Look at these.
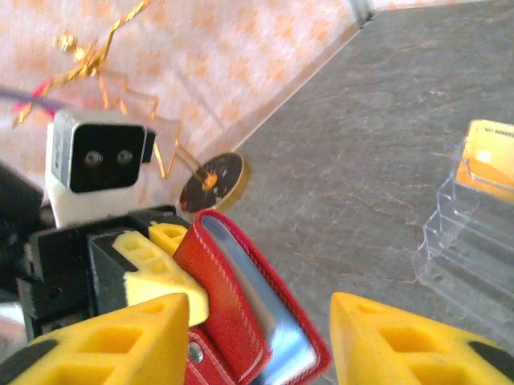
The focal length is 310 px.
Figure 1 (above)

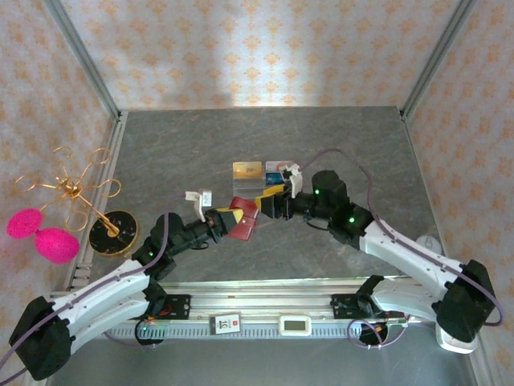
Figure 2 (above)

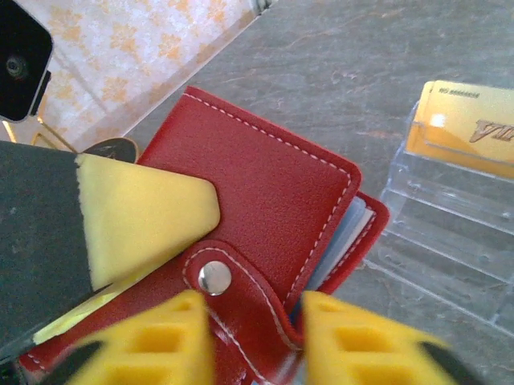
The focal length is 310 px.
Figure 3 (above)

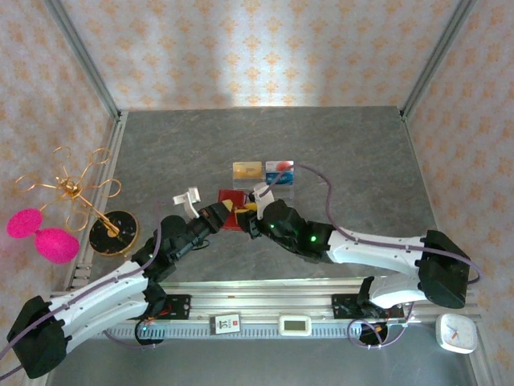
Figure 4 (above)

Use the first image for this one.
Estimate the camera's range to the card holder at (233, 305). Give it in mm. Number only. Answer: 127
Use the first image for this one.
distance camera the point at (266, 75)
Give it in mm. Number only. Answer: 726
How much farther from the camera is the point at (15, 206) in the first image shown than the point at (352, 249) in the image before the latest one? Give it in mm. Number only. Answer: 100
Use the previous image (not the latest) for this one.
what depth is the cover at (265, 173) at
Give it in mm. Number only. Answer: 95
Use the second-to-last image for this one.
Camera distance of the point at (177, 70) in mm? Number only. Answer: 663
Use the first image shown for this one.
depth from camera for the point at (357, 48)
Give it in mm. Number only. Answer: 653
